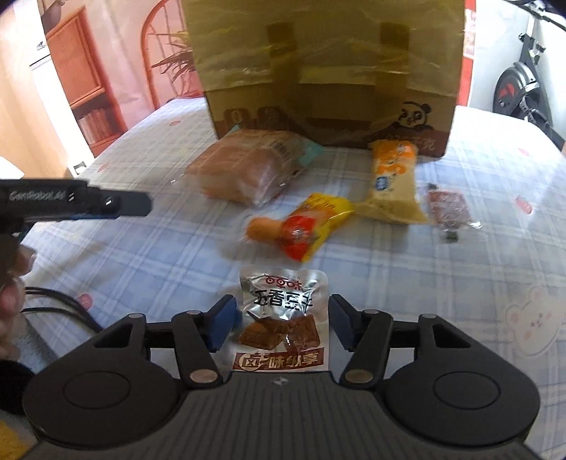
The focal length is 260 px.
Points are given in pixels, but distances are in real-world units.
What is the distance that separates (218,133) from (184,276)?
0.686 feet

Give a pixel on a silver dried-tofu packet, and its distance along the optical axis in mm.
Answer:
(283, 318), 129 mm

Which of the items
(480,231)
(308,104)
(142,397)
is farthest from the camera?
(308,104)

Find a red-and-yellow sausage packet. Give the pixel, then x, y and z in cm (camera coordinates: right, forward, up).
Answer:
[304, 226], at (1.7, 19.1, 0.7)

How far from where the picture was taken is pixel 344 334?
0.10 m

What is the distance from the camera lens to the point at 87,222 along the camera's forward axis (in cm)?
28.0

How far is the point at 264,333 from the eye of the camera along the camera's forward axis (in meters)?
0.13

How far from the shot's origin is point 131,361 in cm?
5.5

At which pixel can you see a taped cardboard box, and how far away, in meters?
[325,71], 0.224 meters

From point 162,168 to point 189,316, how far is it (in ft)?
0.98

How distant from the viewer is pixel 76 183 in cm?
11.4

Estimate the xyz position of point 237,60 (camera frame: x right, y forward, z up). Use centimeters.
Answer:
(-4.7, 23.8, 19.1)

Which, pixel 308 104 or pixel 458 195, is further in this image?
pixel 308 104

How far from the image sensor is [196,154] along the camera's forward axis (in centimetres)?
33.9

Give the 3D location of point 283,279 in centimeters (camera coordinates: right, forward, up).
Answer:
(0.1, 14.1, -2.3)

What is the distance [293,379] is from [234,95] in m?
0.30

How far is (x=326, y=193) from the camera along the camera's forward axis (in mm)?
242

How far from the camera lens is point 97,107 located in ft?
1.93

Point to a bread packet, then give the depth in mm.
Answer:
[247,170], 215 mm

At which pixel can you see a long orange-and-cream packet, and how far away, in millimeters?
(393, 176), 202 millimeters

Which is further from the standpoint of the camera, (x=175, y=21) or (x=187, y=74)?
(x=187, y=74)

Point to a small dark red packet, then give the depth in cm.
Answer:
(447,207), 20.5 cm

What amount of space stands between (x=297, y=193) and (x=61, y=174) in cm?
120.4
